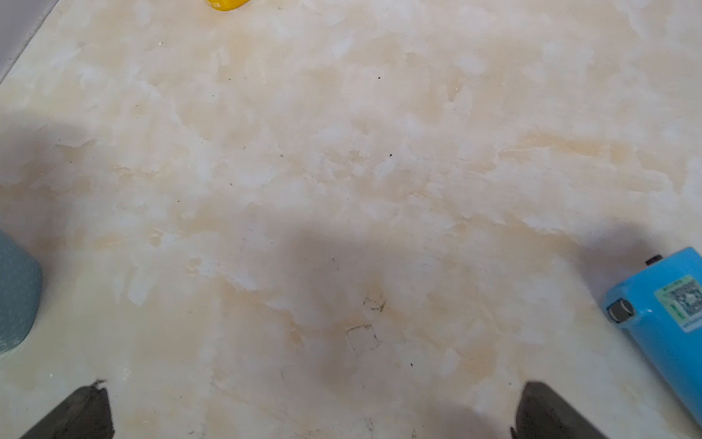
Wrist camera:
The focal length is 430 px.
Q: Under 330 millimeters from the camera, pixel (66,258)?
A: Yep.
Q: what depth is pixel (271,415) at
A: Roughly 196 millimeters.
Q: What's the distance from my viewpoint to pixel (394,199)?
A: Roughly 223 millimeters.
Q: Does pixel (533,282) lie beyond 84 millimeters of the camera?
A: Yep.
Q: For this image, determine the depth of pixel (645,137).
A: Roughly 226 millimeters.
